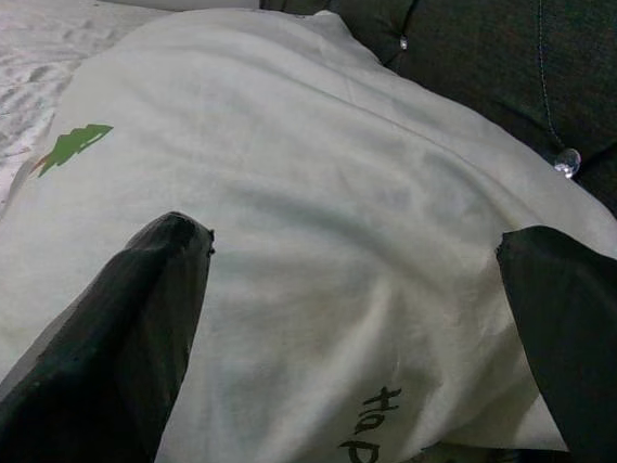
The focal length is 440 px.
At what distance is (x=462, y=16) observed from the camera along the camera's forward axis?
0.35 m

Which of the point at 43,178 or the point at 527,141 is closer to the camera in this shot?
the point at 43,178

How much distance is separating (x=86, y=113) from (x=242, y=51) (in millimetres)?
107

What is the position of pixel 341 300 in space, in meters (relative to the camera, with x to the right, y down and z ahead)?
(0.014, 0.029, 0.189)

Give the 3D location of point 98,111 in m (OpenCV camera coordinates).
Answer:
(-0.128, -0.073, 0.273)

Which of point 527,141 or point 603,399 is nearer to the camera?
point 603,399

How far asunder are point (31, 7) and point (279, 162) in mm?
1133

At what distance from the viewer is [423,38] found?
15.85 inches

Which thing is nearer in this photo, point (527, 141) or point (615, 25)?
point (615, 25)

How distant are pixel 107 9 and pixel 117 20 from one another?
0.347 feet

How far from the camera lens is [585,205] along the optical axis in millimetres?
203

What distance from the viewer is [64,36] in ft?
2.90

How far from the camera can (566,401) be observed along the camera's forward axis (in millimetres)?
77

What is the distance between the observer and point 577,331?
0.241 feet

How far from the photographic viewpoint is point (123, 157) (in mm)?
228

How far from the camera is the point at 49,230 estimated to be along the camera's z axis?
0.693ft

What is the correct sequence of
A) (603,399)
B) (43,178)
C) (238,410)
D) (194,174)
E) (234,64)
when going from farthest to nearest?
(234,64), (43,178), (194,174), (238,410), (603,399)

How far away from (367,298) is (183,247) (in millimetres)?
117

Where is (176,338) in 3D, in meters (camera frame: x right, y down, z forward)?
(-0.024, 0.020, 0.082)

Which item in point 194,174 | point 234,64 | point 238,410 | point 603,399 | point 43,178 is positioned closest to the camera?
point 603,399

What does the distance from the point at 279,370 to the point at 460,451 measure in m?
0.14

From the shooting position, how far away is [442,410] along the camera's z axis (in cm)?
19.9

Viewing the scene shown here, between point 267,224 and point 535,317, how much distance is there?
125 millimetres
